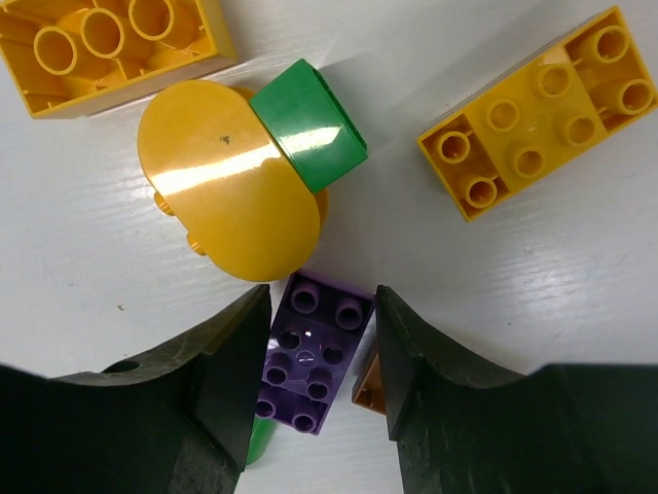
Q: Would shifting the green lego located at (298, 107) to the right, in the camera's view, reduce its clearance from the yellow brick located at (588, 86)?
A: yes
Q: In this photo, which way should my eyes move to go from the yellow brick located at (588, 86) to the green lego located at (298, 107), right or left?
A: left
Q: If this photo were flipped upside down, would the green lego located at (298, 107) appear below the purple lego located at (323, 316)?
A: yes
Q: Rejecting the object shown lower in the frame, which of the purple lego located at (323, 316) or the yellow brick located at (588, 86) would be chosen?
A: the yellow brick
